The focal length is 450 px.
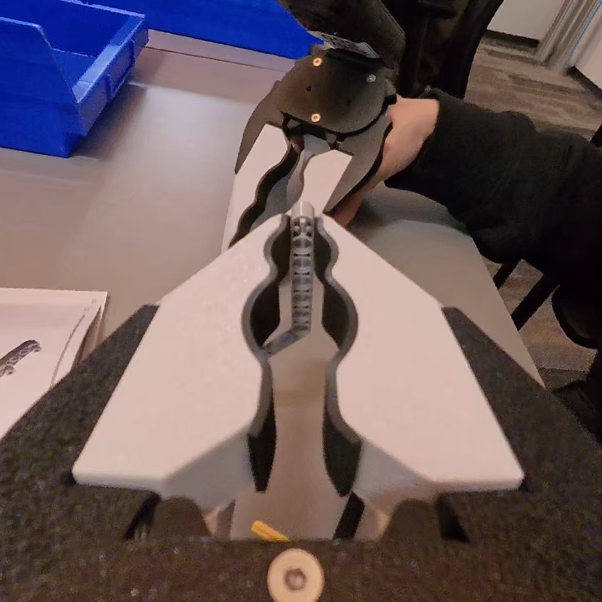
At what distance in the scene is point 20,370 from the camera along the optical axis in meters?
0.199

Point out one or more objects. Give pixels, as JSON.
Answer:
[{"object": "grey bent lego beam", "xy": [303, 278]}]

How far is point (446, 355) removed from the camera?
0.283 feet

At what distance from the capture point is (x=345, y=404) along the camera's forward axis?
0.077m

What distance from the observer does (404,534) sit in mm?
60

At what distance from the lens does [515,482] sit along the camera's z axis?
0.066 metres

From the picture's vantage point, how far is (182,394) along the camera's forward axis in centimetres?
7.8

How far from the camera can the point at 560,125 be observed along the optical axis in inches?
105.24

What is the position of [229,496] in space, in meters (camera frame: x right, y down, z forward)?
(-0.011, 0.031, 0.074)

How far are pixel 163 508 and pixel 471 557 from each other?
0.127 ft

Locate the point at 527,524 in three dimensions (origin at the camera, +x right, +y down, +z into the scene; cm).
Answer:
(3.0, 2.9, 6.2)

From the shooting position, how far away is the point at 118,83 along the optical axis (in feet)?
1.252
